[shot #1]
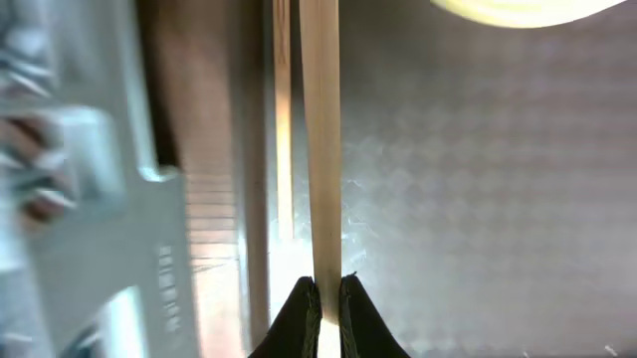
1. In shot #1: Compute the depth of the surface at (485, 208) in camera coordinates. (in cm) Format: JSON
{"answer_cm": 18.3}
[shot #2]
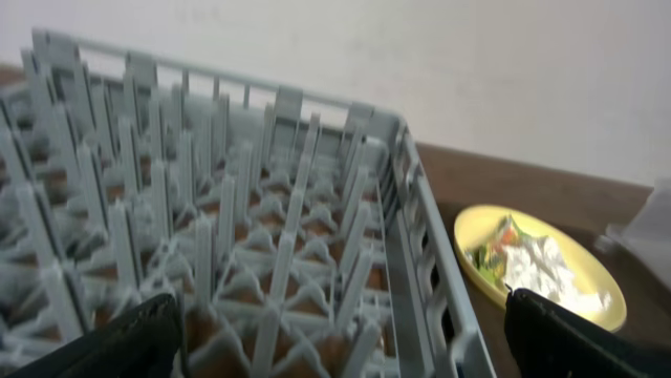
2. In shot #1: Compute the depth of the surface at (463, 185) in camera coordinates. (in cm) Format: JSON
{"answer_cm": 17.8}
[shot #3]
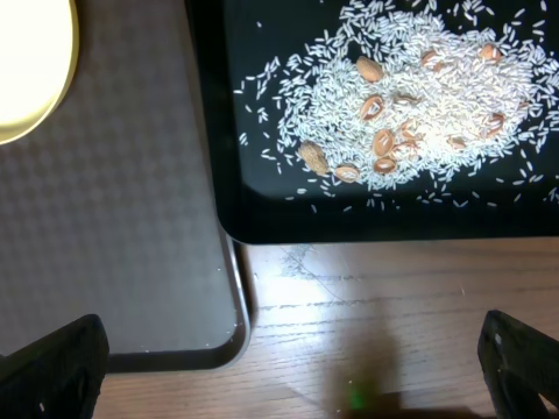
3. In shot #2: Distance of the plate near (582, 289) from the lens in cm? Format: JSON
{"answer_cm": 37.5}
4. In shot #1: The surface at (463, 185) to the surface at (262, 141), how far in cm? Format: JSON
{"answer_cm": 11.1}
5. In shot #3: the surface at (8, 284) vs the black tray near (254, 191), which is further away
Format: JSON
{"answer": "surface at (8, 284)"}
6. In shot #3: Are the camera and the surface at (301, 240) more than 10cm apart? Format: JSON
{"answer": true}
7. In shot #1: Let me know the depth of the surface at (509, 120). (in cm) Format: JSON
{"answer_cm": 16.8}
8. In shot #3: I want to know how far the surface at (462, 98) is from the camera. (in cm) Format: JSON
{"answer_cm": 25.5}
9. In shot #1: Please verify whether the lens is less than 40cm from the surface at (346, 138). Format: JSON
{"answer": true}
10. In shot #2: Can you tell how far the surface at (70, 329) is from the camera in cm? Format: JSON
{"answer_cm": 18.6}
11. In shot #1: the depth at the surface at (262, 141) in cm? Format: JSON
{"answer_cm": 16.4}
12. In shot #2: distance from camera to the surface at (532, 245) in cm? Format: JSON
{"answer_cm": 39.7}
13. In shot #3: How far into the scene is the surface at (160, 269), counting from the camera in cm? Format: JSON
{"answer_cm": 33.0}
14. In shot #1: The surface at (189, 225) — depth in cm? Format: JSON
{"answer_cm": 17.8}
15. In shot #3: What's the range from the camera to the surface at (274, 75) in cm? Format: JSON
{"answer_cm": 27.1}
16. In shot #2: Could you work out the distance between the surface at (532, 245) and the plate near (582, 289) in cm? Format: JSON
{"answer_cm": 6.7}
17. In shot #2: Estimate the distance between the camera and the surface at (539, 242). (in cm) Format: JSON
{"answer_cm": 40.6}
